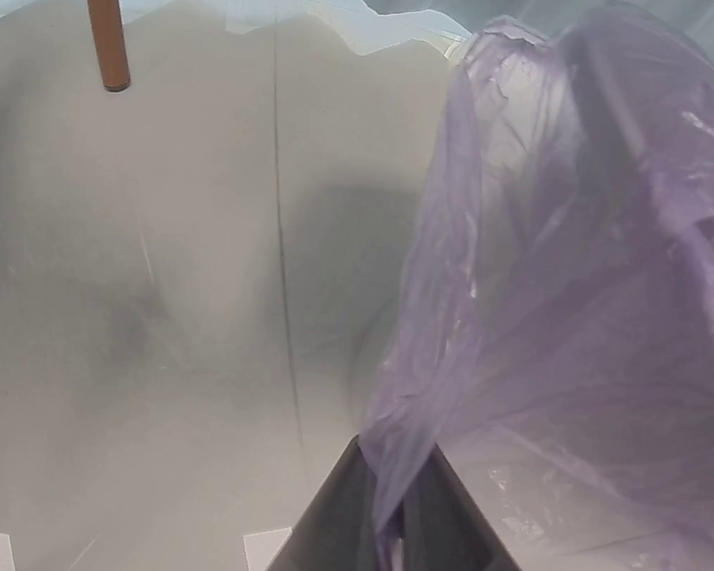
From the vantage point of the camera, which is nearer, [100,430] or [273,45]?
[100,430]

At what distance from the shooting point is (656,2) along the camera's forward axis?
1.485 feet

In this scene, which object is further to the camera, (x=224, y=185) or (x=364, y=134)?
(x=364, y=134)

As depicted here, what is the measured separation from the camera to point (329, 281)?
304mm

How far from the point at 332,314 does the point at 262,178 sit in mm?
140

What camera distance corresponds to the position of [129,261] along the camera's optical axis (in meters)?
0.25

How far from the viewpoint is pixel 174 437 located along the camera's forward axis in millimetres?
222

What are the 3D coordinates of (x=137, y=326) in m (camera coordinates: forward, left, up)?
(0.240, 0.154, -0.031)

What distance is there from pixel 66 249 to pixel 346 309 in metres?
0.23

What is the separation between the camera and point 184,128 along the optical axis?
1.029ft

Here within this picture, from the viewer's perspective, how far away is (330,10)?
47.9 cm

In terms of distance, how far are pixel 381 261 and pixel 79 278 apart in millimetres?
245

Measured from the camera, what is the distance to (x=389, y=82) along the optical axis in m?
0.45

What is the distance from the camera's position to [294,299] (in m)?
0.29

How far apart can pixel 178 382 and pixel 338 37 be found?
1.588 feet

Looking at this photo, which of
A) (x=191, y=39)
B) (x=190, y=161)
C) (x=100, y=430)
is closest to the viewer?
(x=100, y=430)

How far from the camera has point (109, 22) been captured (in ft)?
0.78

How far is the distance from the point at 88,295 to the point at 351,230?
0.22 m

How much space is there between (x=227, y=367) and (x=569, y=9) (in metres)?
0.79

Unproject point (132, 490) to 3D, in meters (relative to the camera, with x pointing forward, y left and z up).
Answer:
(0.200, 0.142, -0.132)

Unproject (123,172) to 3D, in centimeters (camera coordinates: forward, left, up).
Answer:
(27.6, 20.1, 9.1)

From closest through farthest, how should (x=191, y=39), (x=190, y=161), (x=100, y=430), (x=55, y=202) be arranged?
(x=100, y=430) → (x=55, y=202) → (x=190, y=161) → (x=191, y=39)

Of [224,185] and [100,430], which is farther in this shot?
[224,185]
